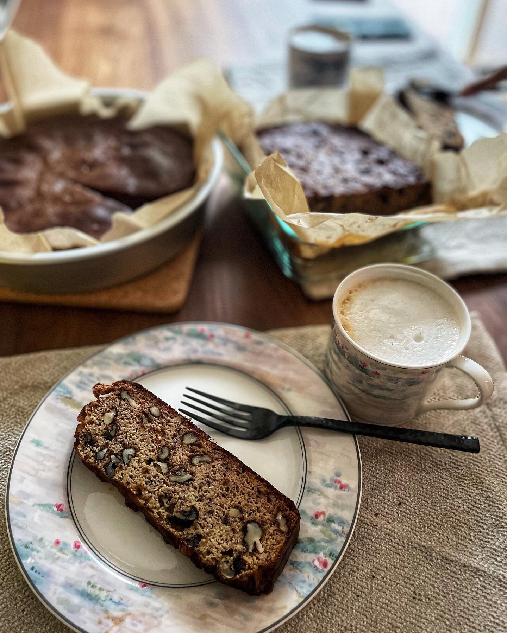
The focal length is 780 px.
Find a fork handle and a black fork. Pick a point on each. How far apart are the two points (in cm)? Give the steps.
Fork handle: at (391, 432), depth ≈ 44.9 cm
Black fork: at (272, 422), depth ≈ 45.5 cm
Gap in the image plane ≈ 6.8 cm
Depth gap = 45.5 − 44.9 = 0.6 cm
Straight-line distance = √(gap in the image plane² + depth gap²) = √(6.8² + 0.6²) = 6.8 cm
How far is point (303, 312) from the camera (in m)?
0.56
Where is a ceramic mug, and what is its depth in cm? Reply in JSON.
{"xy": [396, 379], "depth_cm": 42.9}
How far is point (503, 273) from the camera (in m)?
0.59
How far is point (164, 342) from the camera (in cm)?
49.7
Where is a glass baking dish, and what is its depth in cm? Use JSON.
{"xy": [315, 256], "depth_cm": 54.1}
